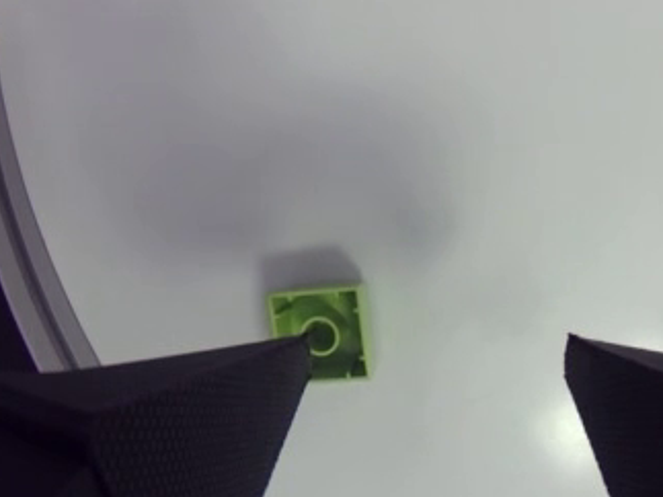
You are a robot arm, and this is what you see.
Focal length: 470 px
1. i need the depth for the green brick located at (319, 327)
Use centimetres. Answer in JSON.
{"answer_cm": 15.5}
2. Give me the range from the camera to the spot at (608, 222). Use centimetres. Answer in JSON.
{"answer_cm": 15.2}
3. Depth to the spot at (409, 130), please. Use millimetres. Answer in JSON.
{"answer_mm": 166}
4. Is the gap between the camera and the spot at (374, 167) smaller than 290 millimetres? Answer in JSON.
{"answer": true}
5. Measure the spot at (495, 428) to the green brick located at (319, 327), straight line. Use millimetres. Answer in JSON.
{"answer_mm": 79}
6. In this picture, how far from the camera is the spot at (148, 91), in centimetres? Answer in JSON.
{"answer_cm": 18.7}
